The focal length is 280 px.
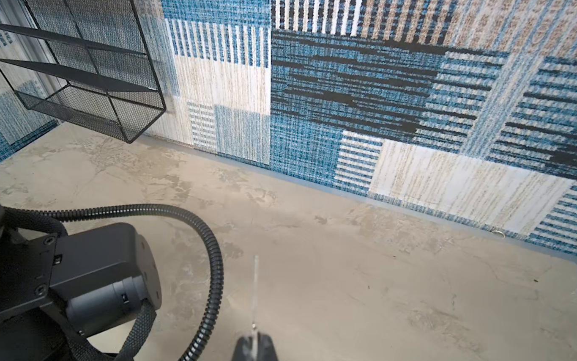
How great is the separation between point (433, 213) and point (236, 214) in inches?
14.29

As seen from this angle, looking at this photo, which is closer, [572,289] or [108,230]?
[108,230]

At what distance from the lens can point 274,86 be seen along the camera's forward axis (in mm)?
526

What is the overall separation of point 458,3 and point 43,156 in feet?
2.709

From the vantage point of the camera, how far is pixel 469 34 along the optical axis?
15.66 inches

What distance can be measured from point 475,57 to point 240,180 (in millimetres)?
406

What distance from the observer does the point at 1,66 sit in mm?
614

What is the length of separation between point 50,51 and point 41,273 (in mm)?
715

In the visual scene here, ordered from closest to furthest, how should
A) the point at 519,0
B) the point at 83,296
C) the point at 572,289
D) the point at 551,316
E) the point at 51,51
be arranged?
1. the point at 83,296
2. the point at 519,0
3. the point at 551,316
4. the point at 572,289
5. the point at 51,51

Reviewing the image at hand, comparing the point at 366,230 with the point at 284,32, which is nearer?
the point at 284,32

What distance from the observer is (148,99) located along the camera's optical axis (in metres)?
0.610

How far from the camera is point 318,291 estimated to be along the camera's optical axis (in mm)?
418

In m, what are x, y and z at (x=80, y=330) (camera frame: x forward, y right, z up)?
(0.170, -0.138, -0.093)

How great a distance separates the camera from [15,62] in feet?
1.794

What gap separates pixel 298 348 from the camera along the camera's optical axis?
0.360 metres

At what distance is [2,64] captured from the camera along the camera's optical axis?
61.6cm

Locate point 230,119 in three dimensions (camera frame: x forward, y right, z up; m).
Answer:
(0.599, -0.126, 0.121)

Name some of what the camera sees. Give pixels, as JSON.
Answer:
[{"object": "thin metal strip", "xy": [254, 291]}]
